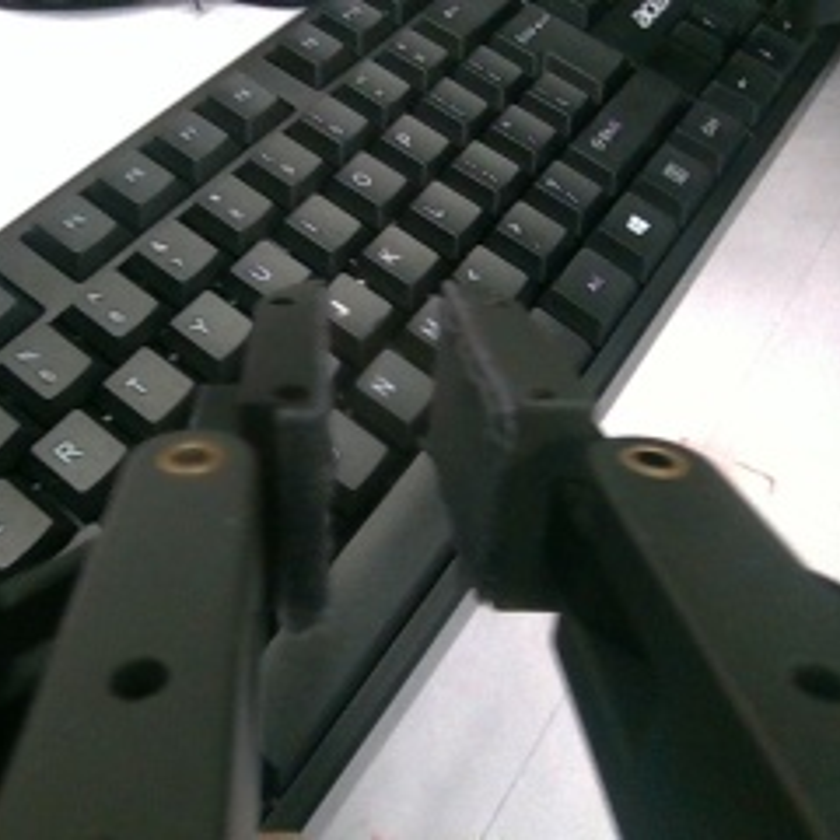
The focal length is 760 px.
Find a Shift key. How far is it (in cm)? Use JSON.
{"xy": [621, 134], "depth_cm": 20.2}
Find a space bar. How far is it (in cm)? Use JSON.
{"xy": [393, 558], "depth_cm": 14.3}
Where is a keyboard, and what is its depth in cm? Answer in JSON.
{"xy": [505, 148], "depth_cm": 19.7}
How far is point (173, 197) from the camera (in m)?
0.178
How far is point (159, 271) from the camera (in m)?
0.165
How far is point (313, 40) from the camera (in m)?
0.205
